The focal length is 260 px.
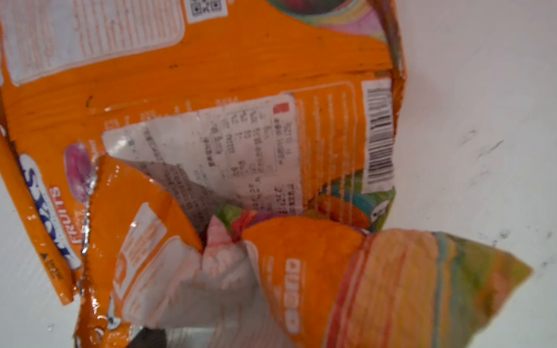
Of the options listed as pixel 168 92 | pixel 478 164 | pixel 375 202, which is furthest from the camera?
pixel 478 164

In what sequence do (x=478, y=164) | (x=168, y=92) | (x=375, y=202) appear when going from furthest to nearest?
(x=478, y=164), (x=375, y=202), (x=168, y=92)

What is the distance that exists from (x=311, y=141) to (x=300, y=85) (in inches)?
0.64

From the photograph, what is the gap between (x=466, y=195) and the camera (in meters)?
0.121

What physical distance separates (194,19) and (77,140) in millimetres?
50

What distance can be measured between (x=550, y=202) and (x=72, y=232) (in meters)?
0.195

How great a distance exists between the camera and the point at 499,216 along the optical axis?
123 mm

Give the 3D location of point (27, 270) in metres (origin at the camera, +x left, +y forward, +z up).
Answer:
(0.116, 0.110, -0.042)

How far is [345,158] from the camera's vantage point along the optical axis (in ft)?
0.292

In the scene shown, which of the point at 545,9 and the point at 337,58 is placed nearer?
the point at 337,58

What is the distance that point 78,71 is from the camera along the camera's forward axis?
0.250 ft

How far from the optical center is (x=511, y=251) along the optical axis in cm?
12.5

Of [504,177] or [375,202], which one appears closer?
[375,202]

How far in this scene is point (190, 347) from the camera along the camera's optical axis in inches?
2.56

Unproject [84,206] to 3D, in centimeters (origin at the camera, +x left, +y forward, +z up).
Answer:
(6.5, 8.2, -1.0)

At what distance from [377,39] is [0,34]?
0.403 feet

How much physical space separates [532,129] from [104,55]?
0.165 meters

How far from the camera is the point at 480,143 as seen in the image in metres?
0.120

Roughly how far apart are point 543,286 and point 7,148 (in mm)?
228

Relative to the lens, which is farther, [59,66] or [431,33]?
[431,33]

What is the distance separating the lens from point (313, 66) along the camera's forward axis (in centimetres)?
8.2

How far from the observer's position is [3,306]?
110 mm

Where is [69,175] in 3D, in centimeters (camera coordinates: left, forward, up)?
(6.9, 8.0, -0.1)
